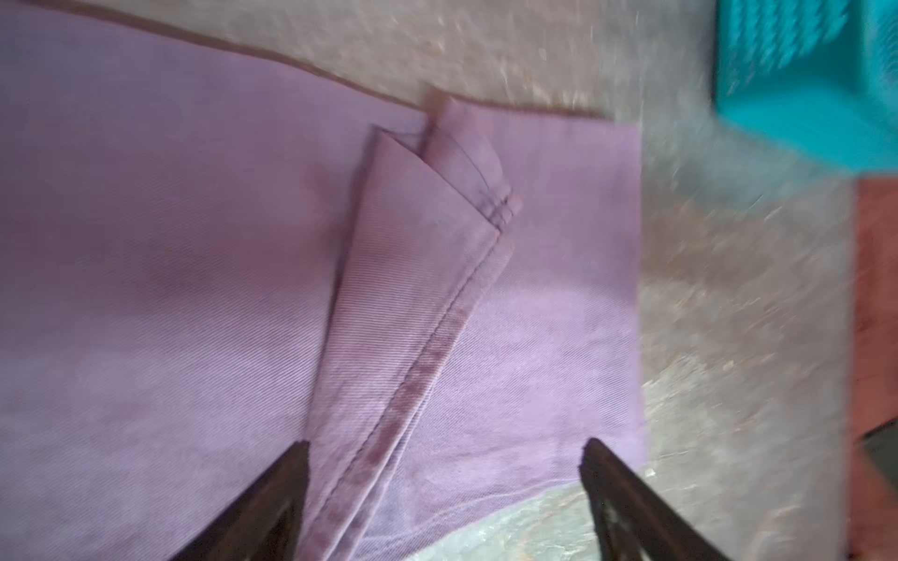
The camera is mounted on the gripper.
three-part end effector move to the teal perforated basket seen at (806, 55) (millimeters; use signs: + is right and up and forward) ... (269, 121, 217)
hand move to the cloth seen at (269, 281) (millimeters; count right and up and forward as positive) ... (-90, 14, 80)
